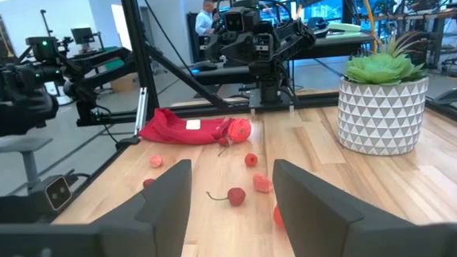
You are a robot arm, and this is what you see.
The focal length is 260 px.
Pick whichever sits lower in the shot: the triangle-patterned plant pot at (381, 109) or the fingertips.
The fingertips are lower in the shot.
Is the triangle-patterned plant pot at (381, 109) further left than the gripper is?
nope
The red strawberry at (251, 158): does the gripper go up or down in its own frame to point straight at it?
It's down.
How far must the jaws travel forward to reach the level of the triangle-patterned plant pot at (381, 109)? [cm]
30 cm along the approach axis.
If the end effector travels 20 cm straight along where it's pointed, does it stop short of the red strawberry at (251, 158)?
yep
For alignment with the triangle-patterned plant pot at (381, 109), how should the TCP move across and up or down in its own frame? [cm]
Shift 26 cm right and 7 cm down.
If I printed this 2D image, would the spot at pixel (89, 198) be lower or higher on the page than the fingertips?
In the 2D image, the spot at pixel (89, 198) appears lower than the fingertips.
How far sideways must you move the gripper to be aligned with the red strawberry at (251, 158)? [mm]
Just about 62 mm right.
